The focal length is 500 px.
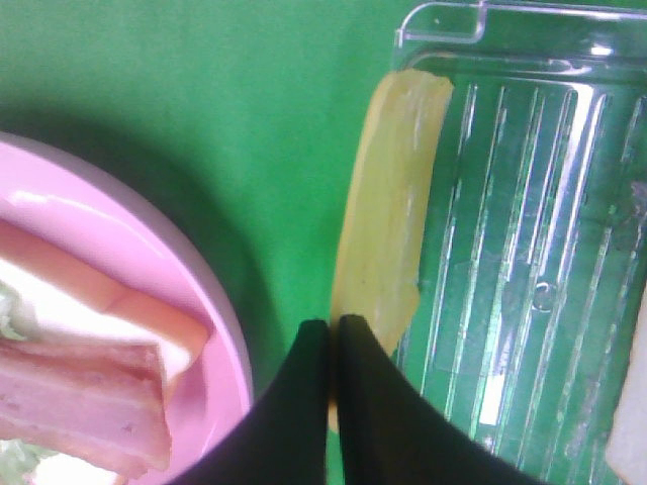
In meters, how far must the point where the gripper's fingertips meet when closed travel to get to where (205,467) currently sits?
0.06

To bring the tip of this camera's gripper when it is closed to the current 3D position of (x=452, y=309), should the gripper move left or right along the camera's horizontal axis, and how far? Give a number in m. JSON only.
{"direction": "right", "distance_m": 0.052}

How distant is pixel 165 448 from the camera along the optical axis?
203 millimetres

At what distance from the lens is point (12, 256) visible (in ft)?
0.64

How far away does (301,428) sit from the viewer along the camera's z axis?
74 mm

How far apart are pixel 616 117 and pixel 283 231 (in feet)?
0.42

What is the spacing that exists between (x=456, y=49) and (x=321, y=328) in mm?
117

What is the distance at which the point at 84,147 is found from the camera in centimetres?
20.4

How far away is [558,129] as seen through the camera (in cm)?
18.2

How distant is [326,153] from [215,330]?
0.09 meters

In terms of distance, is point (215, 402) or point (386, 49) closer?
point (386, 49)

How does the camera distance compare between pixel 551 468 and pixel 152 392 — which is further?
pixel 551 468

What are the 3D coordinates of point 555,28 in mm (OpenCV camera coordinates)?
(78, -66, 172)

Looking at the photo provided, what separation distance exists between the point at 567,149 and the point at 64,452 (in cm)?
23.0

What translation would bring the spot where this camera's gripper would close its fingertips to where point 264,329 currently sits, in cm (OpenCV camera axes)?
(-2.6, 1.5, 9.8)

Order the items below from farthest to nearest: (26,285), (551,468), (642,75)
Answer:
(551,468), (26,285), (642,75)

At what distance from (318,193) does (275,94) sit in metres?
0.04

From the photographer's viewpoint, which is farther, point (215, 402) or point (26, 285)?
point (215, 402)

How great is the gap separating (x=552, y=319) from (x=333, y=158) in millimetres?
108

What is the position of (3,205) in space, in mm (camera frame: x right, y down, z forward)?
(-129, -7, 206)

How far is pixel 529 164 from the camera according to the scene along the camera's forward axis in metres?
0.19

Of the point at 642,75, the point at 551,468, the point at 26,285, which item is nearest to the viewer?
the point at 642,75

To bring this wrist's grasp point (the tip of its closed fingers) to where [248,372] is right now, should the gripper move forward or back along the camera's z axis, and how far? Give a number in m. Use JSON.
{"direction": "forward", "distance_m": 0.073}

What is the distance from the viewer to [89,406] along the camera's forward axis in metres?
0.20

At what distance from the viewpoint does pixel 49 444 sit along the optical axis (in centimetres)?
20.7

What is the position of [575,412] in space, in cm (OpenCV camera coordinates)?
(10.4, 7.8, 21.1)

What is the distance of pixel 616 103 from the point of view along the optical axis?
0.584 feet
